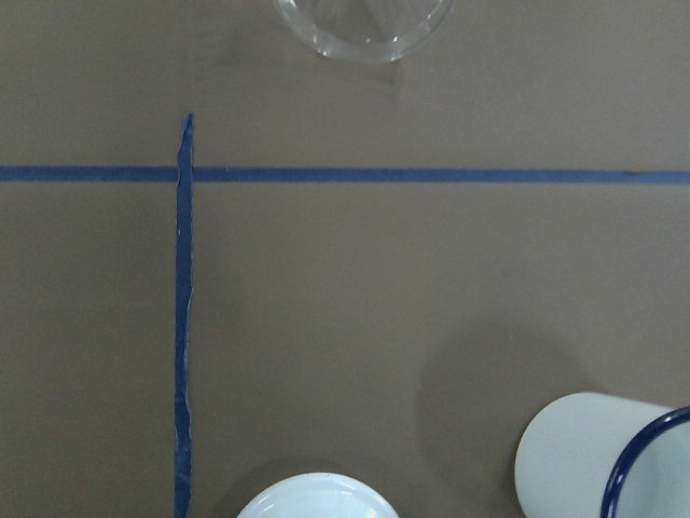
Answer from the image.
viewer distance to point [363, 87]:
33 cm
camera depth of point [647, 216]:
34 cm
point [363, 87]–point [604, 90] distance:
17 cm
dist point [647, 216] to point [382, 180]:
18 cm
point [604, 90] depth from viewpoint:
35 cm
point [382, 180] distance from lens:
32 cm
